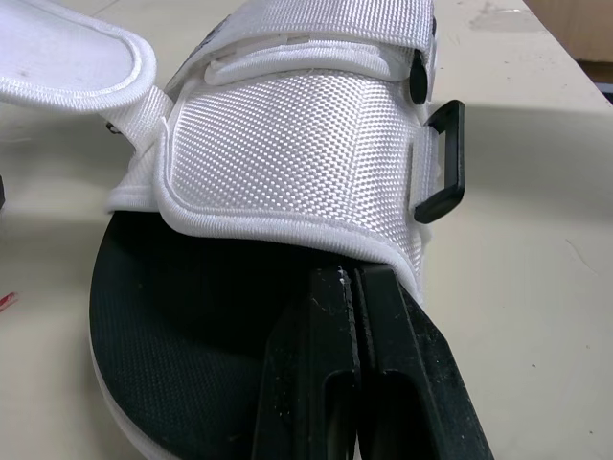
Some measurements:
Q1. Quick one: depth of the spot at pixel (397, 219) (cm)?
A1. about 9.3 centimetres

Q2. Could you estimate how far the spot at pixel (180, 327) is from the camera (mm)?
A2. about 102 millimetres

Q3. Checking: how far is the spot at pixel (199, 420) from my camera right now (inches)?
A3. about 3.4 inches

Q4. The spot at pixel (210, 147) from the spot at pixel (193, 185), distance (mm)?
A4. about 14 millimetres

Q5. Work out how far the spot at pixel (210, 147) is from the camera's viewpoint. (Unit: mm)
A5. about 105 millimetres

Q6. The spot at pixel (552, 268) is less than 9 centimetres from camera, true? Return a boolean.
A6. false

